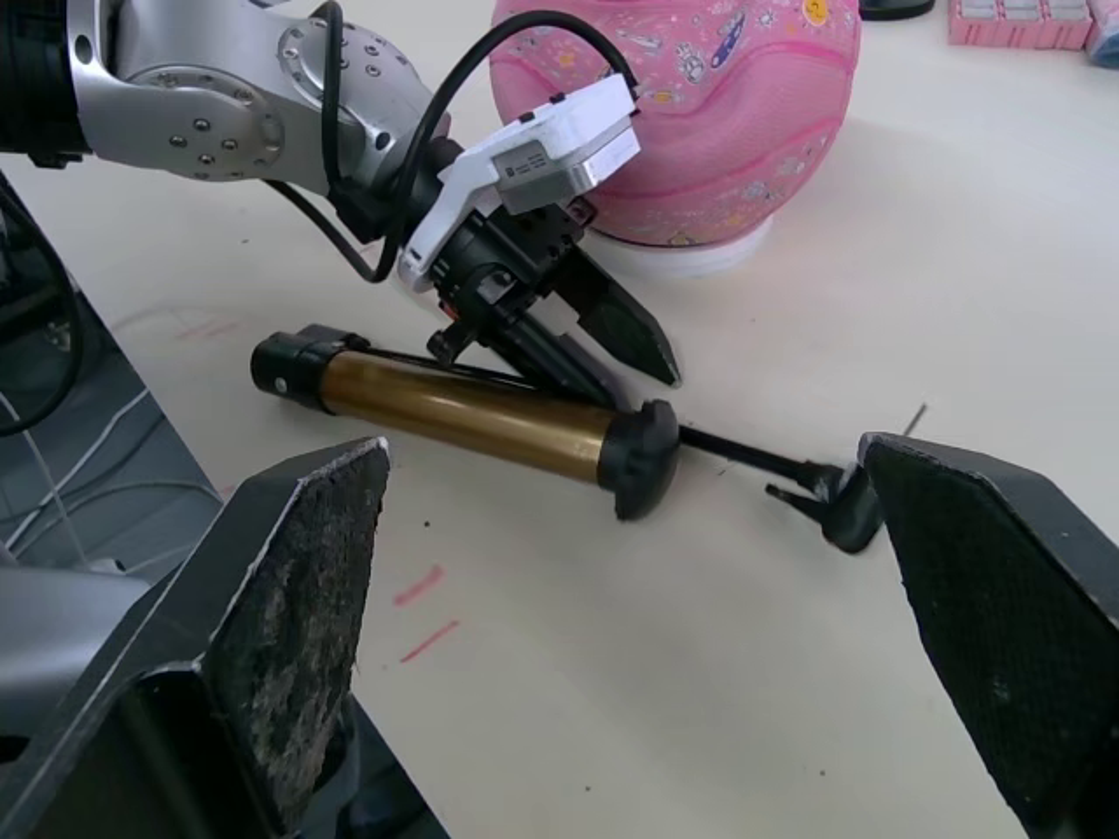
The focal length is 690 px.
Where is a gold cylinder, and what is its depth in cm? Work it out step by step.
Position in the image: (499, 420)
Edge pixels: (457, 445), (473, 381)
Size in the image = √((473 - 457)² + (445 - 381)²) = 66 px
True size ≈ 2.6 cm
Distance from the camera = focal length · true size / size in the image = 690 · 2.6 / 66 = 27.2 cm
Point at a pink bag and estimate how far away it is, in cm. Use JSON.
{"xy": [743, 79], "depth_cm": 27.0}
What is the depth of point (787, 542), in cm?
24.0
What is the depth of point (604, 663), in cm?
21.7
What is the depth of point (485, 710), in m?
0.211
